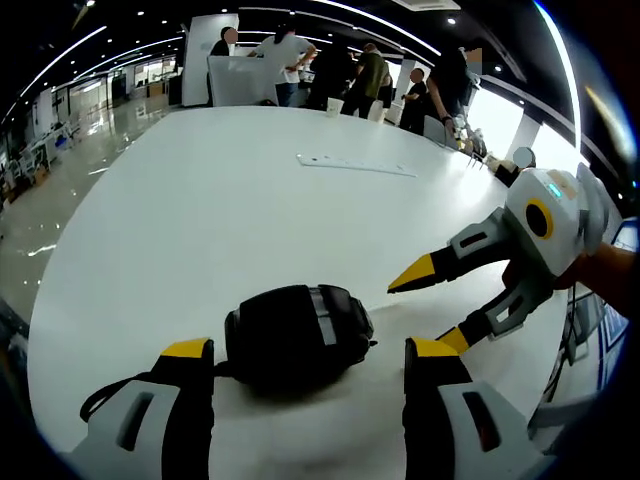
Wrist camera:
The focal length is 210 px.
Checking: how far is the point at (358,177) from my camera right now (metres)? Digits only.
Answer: 0.408
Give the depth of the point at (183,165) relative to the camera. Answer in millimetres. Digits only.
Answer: 341
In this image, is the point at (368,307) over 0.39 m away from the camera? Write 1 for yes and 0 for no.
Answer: 0
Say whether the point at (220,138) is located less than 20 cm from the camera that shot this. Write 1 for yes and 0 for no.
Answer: 0
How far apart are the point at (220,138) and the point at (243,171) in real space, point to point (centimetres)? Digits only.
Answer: 21.3
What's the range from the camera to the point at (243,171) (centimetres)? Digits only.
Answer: 34.6
